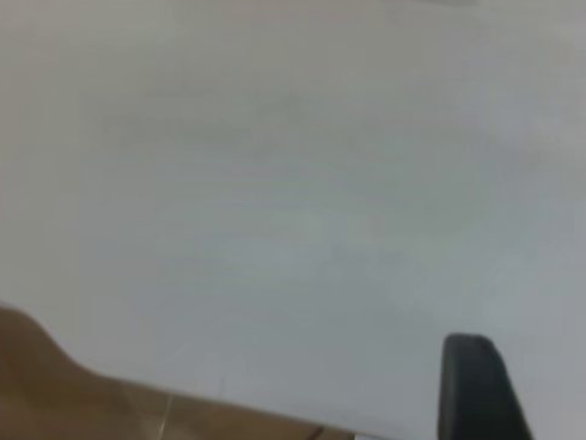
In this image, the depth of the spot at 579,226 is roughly 17.2 inches.
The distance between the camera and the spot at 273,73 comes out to 17.9 inches.
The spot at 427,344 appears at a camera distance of 16.2 inches.
